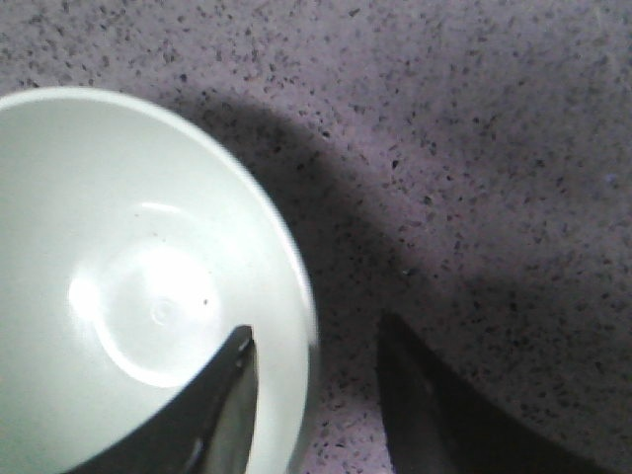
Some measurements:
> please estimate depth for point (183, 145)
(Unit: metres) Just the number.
0.134
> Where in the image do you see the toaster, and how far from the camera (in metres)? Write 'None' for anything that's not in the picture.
None
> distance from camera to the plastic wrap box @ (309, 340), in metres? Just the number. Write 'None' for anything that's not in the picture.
None
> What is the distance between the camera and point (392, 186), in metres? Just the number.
0.167
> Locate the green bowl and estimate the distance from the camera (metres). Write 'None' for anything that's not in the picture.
(118, 287), 0.179 meters
